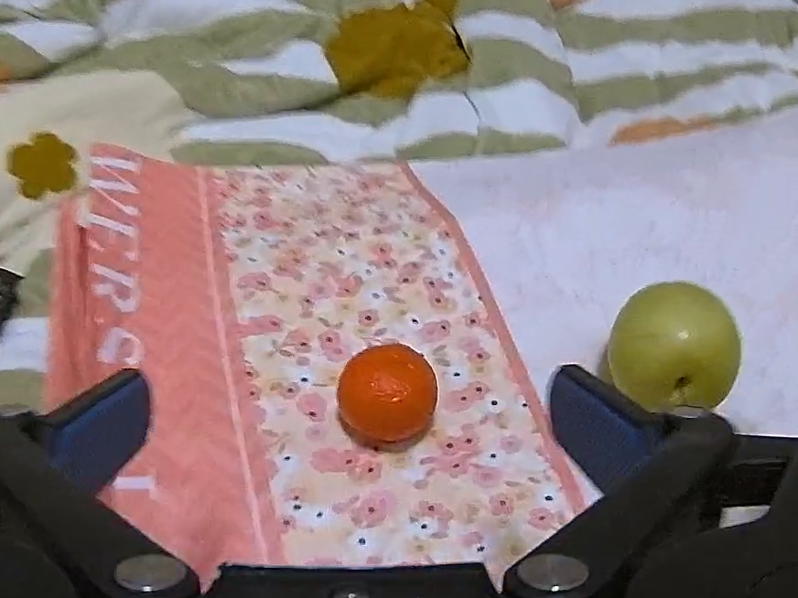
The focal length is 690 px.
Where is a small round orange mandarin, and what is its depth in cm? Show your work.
Position in the image: (385, 393)
Edge pixels: (387, 344), (387, 450)
Apparent size = 450 - 344 = 106 px
Actual size: about 3.9 cm
Depth = focal length * actual size / apparent size = 690 * 3.9 / 106 = 25.4 cm
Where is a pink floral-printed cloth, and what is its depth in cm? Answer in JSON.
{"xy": [351, 280], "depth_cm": 29.6}
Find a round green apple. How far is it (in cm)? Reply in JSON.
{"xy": [673, 346], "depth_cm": 22.5}
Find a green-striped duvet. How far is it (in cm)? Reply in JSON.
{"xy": [167, 23], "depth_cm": 75.0}
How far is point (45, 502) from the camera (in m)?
0.073
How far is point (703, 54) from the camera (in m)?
0.775
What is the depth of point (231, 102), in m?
0.654
